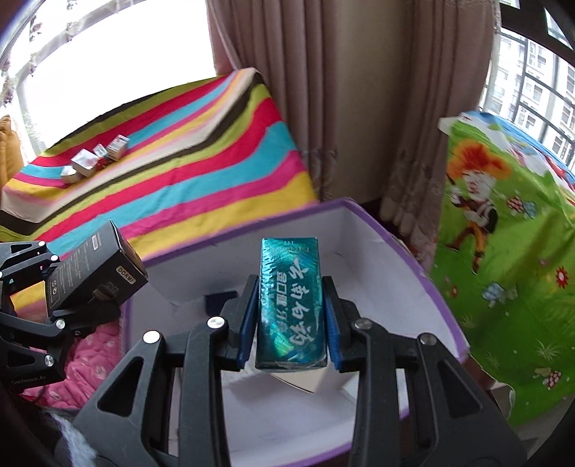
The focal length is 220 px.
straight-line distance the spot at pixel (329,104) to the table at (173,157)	47.6 cm
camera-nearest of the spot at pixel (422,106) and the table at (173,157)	The table at (173,157)
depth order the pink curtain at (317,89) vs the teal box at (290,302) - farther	The pink curtain
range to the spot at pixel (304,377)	20.7 cm
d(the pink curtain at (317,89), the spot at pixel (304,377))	67.2 cm
